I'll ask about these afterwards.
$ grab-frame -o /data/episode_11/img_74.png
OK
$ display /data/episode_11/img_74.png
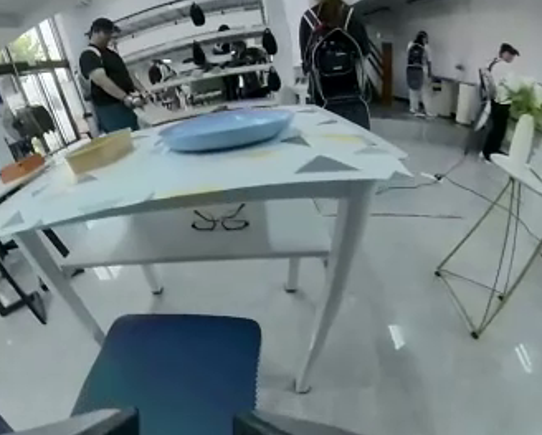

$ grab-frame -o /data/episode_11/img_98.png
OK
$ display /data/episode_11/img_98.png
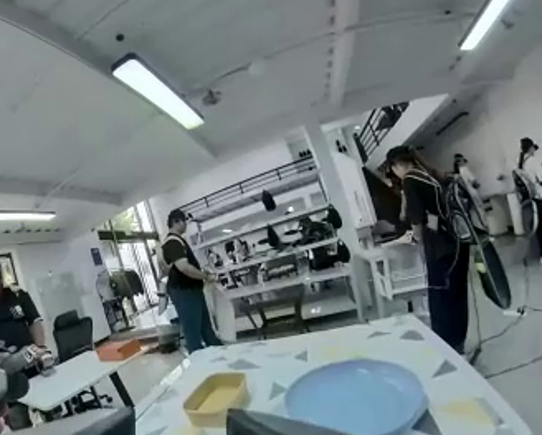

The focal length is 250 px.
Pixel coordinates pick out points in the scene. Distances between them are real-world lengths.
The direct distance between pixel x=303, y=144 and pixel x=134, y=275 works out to 273.6 inches.
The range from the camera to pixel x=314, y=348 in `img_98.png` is 27.0 inches.
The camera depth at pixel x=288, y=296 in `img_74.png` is 45.4 inches.
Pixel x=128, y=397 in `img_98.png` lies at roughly 39.3 inches from the camera.
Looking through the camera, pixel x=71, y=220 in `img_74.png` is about 11.4 inches away.
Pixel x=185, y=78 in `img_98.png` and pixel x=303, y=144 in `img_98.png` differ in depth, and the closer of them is pixel x=185, y=78 in `img_98.png`.
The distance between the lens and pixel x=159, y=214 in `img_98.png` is 190.9 inches.
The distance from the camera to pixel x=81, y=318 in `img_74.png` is 20.7 inches.
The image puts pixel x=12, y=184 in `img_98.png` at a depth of 79.3 inches.
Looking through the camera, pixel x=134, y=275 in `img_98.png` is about 167.7 inches away.
